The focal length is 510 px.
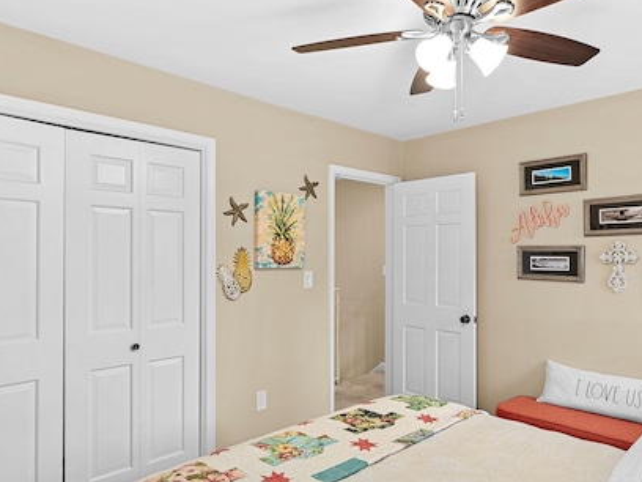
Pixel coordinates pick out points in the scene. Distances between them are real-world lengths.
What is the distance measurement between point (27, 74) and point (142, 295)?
121 cm

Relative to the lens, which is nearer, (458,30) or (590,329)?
(458,30)

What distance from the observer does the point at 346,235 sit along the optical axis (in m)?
6.06

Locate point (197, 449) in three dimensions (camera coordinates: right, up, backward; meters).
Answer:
(-0.75, -1.27, -3.04)

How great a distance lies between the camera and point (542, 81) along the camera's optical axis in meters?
3.03

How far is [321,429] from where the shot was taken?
2.16 m

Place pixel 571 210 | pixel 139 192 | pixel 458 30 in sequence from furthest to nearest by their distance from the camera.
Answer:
pixel 571 210 > pixel 139 192 > pixel 458 30

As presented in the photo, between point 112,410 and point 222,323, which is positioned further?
point 222,323

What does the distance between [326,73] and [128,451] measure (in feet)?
7.79

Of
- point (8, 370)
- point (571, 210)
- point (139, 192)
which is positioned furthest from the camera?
point (571, 210)

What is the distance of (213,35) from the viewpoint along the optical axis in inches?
97.1

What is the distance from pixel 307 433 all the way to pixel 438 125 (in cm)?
273

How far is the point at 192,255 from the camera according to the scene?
304 centimetres

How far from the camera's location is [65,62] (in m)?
2.56

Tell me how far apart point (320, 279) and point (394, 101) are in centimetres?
136

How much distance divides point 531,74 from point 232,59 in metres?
1.69

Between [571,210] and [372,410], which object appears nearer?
[372,410]

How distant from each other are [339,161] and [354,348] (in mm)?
2647

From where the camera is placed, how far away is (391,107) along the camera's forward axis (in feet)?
11.6

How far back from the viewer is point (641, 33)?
2416 mm

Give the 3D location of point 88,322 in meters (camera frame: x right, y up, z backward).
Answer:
(-1.20, -0.42, -2.61)

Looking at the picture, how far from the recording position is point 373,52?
263cm

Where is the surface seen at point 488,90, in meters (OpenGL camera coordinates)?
(1.04, 0.93, -3.19)
